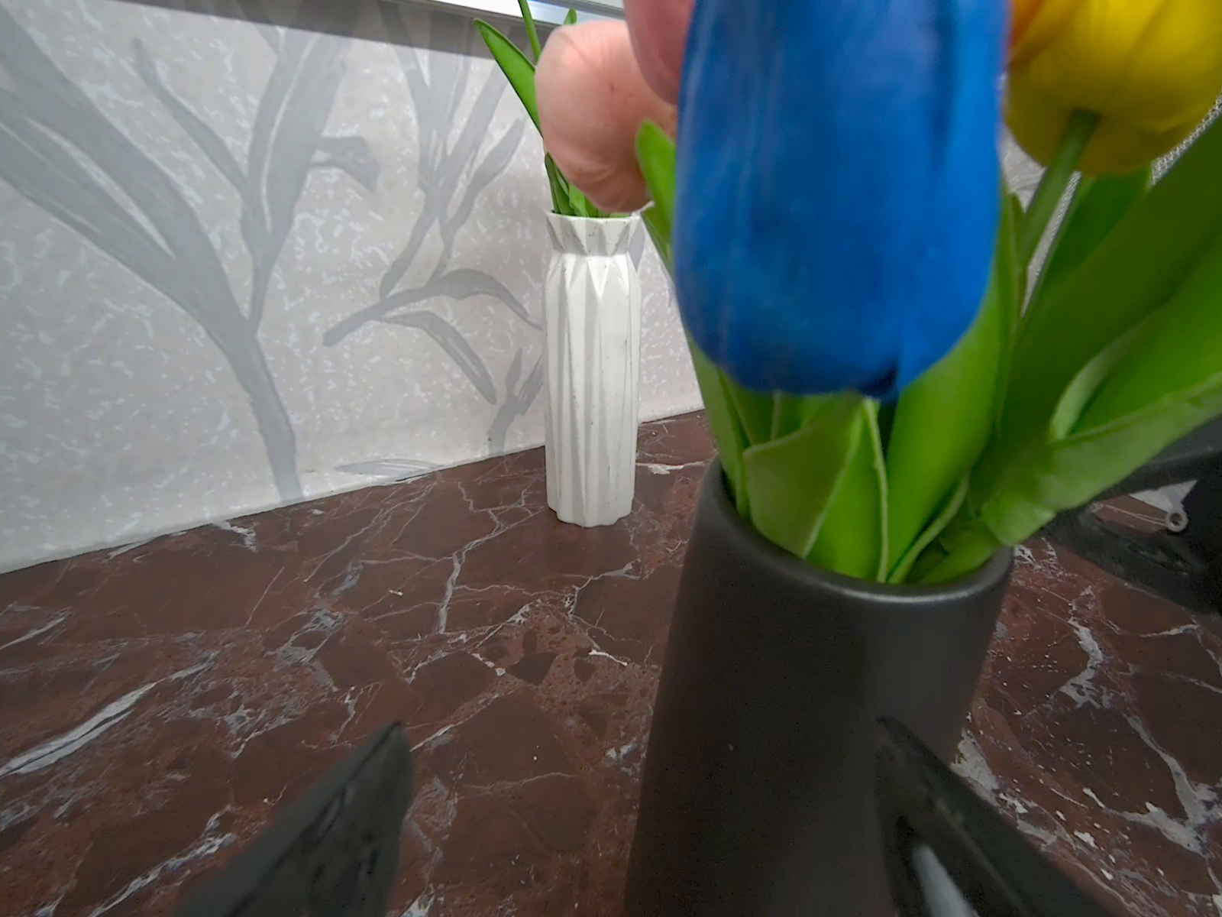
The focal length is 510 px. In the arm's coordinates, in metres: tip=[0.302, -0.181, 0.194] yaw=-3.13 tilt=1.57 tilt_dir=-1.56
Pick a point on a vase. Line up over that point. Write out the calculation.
Vase: at (805, 714)
Where the gripper would land: (635, 754)
Offset right in the picture ≈ 0.035 m
Offset up in the picture ≈ 0.012 m
Picture right, in the arm's axes = (cos(yaw), sin(yaw)) = (cos(-3.13), sin(-3.13)) = (-1.000, -0.012)
Picture up, in the arm's axes = (-sin(yaw), cos(yaw)) = (0.012, -1.000)
Move = offset right * picture right + offset up * picture up = 0.035 * (-1.000, -0.012) + 0.012 * (0.012, -1.000) = (-0.035, -0.012) m
Target = tip + move = (0.302, -0.181) + (-0.035, -0.012) = (0.267, -0.193) m
Distance to move = sqrt((-0.035)^2 + (-0.012)^2) = 0.037 m
Lined up already (within 0.02 m)? 0.037 >= 0.02, so no
